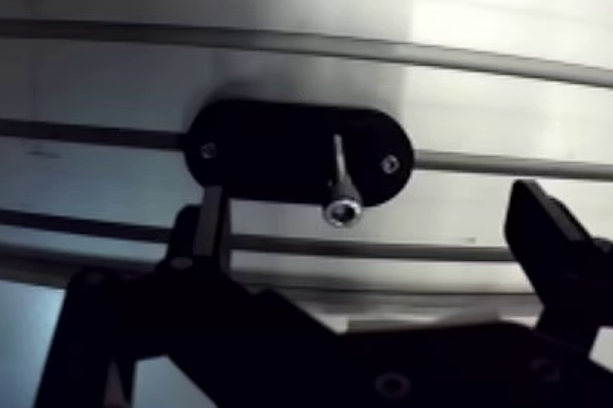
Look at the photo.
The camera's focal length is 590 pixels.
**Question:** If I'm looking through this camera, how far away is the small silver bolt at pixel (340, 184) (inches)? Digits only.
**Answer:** 9.1

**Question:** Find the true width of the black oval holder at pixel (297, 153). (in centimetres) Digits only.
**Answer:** 4.4

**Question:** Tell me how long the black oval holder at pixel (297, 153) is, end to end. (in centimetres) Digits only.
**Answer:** 10.5

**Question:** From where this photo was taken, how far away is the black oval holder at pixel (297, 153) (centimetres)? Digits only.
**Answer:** 25.9

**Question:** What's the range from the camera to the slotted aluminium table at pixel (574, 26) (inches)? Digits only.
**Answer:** 9.9

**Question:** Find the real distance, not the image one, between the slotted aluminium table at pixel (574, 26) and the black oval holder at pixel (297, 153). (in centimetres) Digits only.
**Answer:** 14.7

